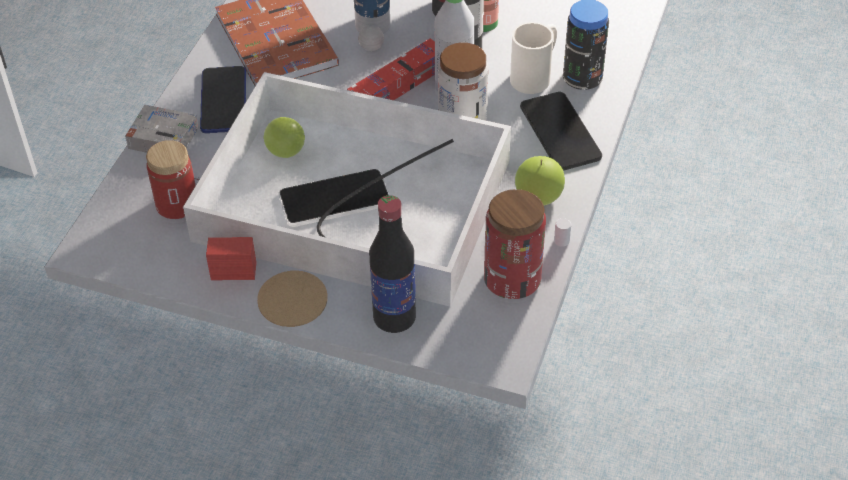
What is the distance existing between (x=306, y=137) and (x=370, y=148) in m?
0.104

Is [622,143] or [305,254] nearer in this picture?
[305,254]

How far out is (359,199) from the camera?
207.5 cm

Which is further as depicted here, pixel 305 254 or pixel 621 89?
pixel 621 89

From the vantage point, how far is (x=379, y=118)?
2150 millimetres

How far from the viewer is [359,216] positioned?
2.063 metres

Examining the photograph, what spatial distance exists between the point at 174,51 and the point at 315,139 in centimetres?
155.7

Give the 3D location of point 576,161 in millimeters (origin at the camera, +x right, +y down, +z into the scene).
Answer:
(233, -120, 2126)

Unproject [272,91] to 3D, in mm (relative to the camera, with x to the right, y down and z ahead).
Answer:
(-238, -233, 2183)

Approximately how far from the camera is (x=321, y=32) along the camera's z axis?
7.605ft

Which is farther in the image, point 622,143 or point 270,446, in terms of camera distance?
point 622,143

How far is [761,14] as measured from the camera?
12.094ft

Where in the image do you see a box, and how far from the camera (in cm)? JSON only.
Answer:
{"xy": [400, 73], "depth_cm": 221.3}

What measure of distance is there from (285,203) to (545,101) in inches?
17.98

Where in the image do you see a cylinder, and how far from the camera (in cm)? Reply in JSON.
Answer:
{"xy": [562, 232], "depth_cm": 199.9}

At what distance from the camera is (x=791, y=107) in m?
3.450

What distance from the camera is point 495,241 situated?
1.877m

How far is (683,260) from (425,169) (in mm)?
1168

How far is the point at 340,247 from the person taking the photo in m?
1.933
